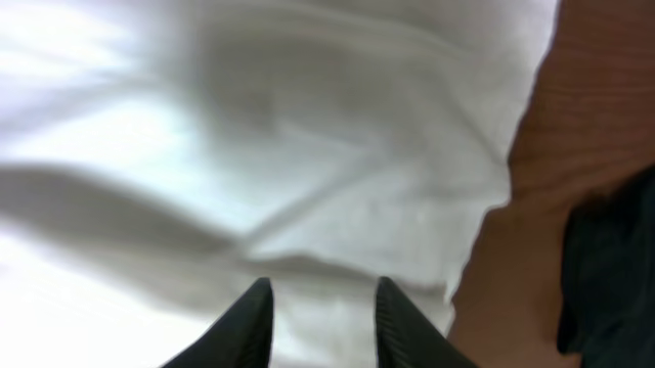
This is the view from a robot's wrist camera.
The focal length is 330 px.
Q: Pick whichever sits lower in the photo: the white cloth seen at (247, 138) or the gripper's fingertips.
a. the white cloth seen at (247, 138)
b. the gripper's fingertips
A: b
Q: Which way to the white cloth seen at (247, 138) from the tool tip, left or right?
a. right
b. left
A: b
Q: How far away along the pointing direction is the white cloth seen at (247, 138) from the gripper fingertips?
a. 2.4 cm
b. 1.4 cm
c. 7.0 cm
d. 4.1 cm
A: c
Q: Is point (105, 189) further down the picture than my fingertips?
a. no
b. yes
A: a
